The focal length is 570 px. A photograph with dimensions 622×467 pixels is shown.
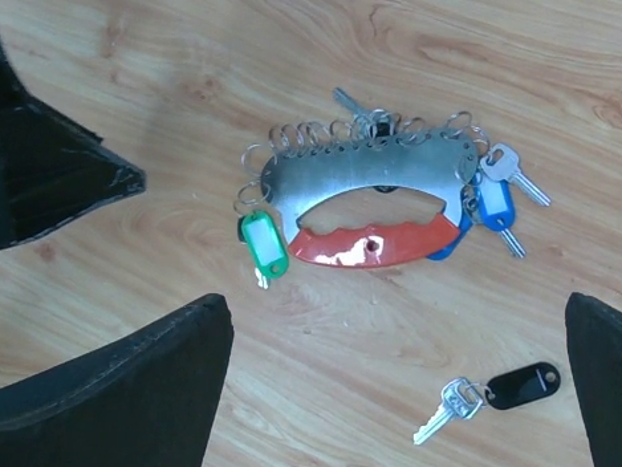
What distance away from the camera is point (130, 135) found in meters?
0.451

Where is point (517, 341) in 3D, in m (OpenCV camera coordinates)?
(0.134, 0.070, 0.352)

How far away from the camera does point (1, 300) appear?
469 mm

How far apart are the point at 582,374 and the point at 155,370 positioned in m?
0.070

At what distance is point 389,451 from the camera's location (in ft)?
1.216

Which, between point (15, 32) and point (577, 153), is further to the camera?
point (15, 32)

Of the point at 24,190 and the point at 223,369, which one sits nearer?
the point at 223,369

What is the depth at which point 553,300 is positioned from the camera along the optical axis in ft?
1.141

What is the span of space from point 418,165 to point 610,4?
0.169 meters

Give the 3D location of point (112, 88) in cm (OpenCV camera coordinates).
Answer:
(-14.8, -11.0, 46.0)

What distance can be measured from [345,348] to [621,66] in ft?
0.863

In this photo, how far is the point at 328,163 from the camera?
39.6 cm

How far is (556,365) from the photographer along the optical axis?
99 millimetres

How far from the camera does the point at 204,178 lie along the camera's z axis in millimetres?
429

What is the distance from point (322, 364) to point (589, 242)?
195 millimetres

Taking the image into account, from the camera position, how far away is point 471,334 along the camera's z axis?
14.25 inches

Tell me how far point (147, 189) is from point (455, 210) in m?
0.227

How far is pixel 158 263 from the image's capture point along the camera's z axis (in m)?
0.434

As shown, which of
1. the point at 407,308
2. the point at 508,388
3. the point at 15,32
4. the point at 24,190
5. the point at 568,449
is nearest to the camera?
the point at 568,449

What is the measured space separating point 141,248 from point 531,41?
1.028 feet

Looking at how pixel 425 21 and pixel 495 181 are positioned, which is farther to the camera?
pixel 425 21

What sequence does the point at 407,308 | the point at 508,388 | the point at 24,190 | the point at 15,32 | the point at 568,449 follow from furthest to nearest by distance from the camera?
the point at 15,32
the point at 407,308
the point at 508,388
the point at 24,190
the point at 568,449

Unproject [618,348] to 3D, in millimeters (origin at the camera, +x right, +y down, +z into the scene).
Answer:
(53, 20, 92)
